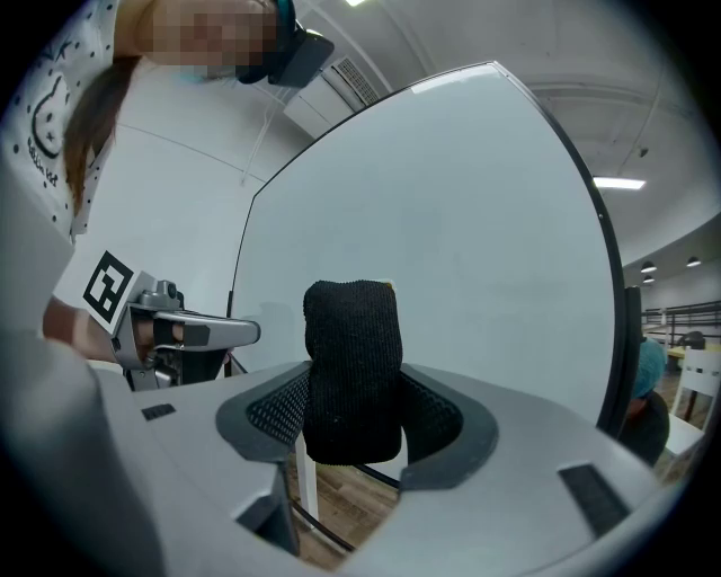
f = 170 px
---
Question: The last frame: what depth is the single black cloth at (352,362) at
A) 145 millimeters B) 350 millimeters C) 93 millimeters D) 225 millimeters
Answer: C)

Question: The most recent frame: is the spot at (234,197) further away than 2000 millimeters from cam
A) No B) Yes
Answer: A)

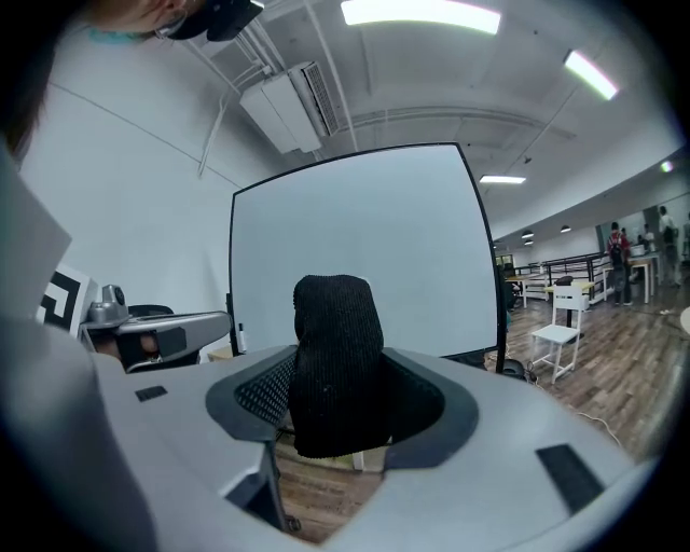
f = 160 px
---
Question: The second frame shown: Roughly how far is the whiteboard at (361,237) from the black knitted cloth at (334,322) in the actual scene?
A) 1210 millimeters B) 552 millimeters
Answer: B)

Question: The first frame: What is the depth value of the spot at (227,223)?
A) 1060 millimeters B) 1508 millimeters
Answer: A)

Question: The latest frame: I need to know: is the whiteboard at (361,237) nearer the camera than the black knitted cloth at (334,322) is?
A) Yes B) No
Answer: B)

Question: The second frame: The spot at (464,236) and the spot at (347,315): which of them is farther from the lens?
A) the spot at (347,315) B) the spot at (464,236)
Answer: B)

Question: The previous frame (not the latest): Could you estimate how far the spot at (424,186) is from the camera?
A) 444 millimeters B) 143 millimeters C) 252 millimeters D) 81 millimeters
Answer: C)

